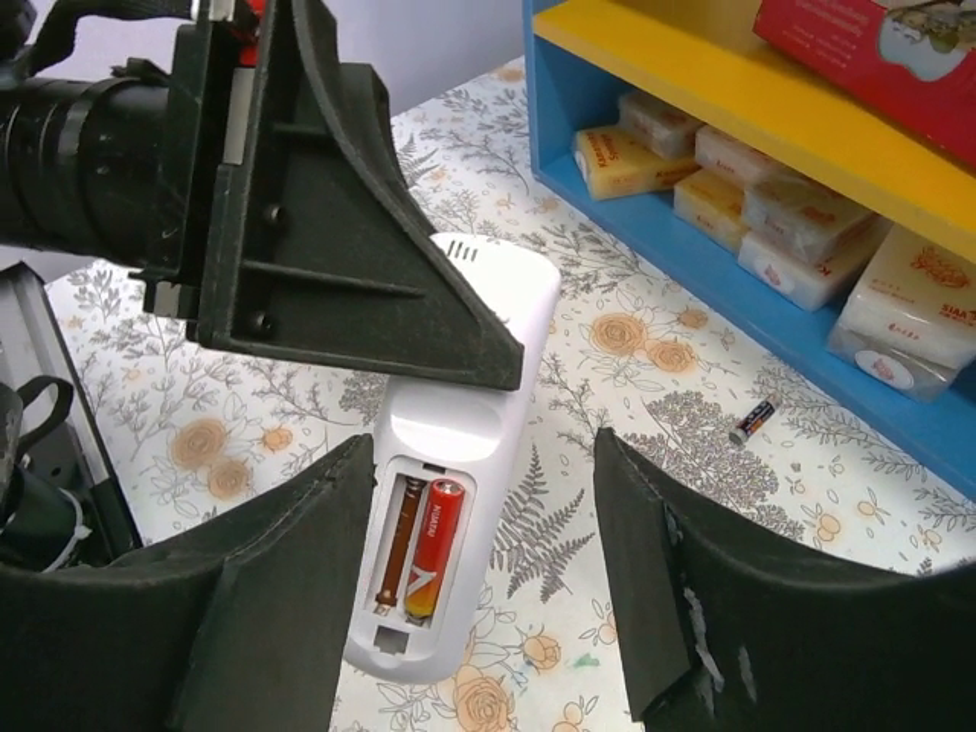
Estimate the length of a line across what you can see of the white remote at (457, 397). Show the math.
True size ~ 13.7 cm
Edges: (384, 679), (498, 240)
Apparent size = sqrt((498 - 384)**2 + (679 - 240)**2) = 454 px
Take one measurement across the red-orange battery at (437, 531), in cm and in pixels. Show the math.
True size ~ 4.4 cm
Edges: (417, 618), (450, 479)
Apparent size = sqrt((450 - 417)**2 + (618 - 479)**2) = 143 px
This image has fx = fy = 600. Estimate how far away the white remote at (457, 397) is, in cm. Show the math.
Distance from the camera = focal length * true size / apparent size = 600 * 13.7 / 454 = 18.1 cm
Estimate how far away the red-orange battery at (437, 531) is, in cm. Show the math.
Distance from the camera = focal length * true size / apparent size = 600 * 4.4 / 143 = 18.5 cm
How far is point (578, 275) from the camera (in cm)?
46.9
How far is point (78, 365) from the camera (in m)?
0.465
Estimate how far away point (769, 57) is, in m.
0.364
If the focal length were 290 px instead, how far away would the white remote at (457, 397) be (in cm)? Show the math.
Distance from the camera = focal length * true size / apparent size = 290 * 13.7 / 454 = 8.8 cm
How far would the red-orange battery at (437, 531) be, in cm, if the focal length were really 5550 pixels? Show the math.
Distance from the camera = focal length * true size / apparent size = 5550 * 4.4 / 143 = 170.8 cm
